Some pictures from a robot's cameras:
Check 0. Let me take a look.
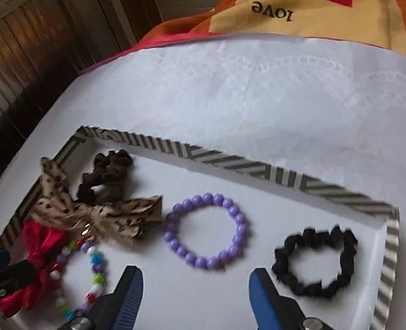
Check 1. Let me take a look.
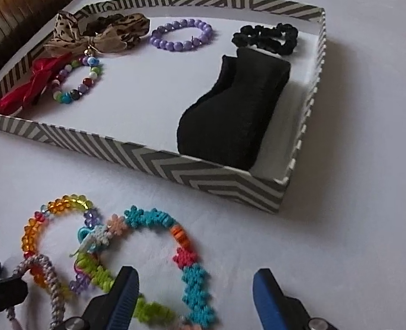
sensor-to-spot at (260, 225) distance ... 145 mm
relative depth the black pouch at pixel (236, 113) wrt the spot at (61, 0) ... -358 mm
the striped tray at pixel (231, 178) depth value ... 131 mm
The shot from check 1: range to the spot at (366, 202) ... 143 mm
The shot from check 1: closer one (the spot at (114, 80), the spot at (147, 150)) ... the spot at (147, 150)
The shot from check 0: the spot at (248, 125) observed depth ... 254 mm
